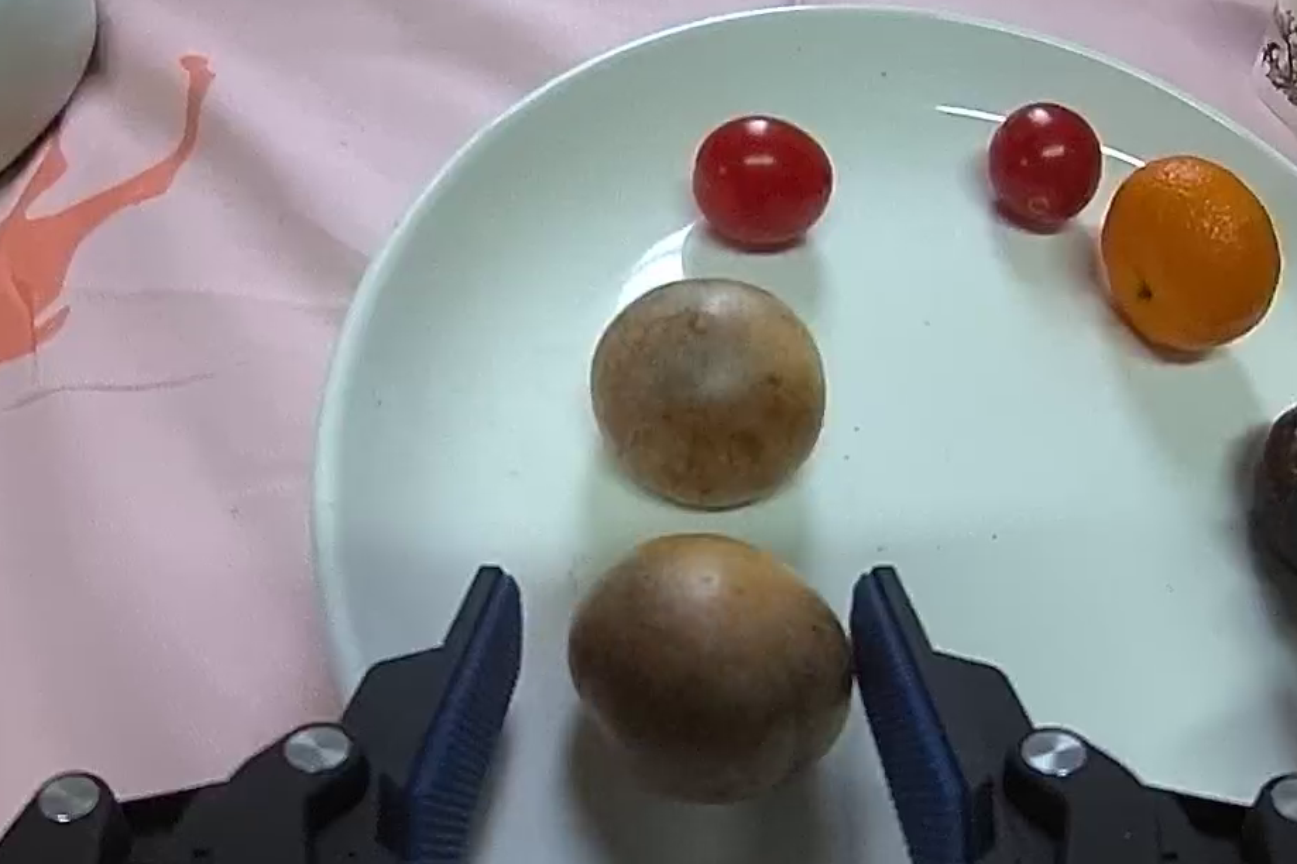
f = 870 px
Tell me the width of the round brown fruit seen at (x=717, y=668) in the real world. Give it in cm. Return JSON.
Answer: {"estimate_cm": 3.2}
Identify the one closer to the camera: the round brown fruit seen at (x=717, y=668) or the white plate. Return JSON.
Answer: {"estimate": "round brown fruit"}
